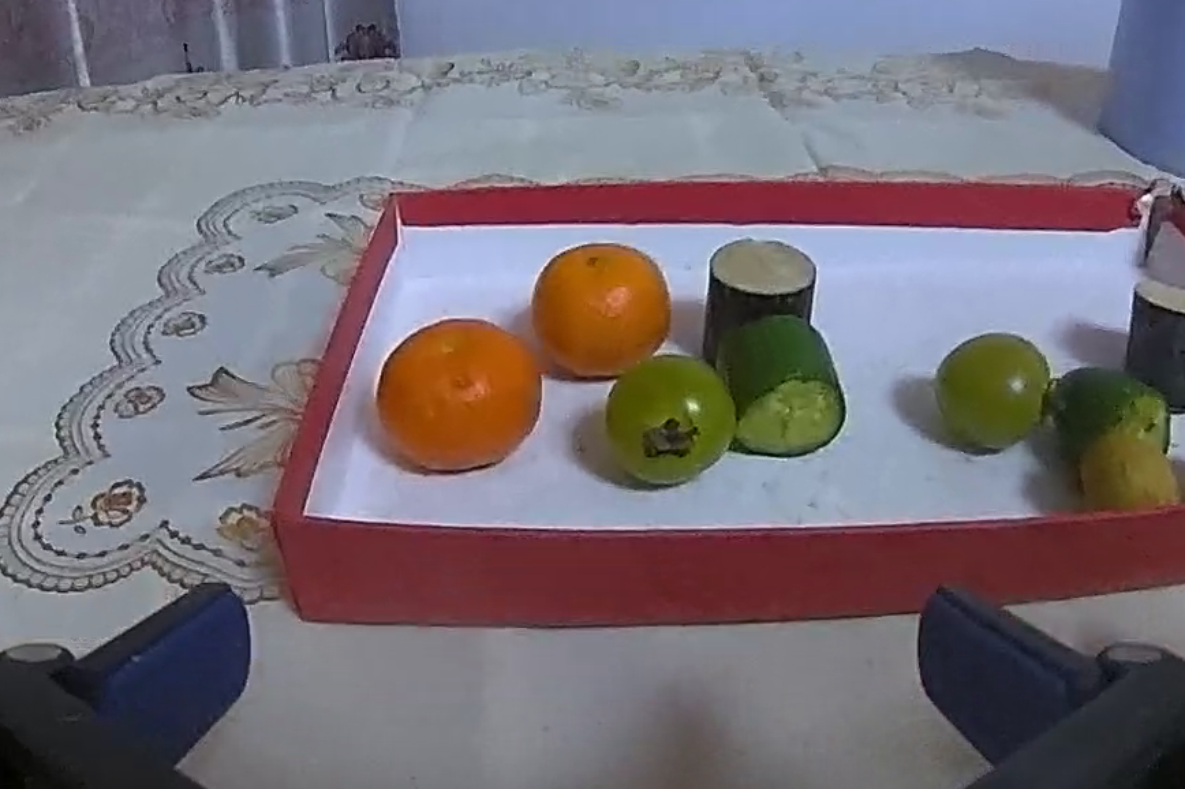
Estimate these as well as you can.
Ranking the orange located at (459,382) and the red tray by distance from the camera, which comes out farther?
The orange.

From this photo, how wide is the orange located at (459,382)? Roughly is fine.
5 cm.

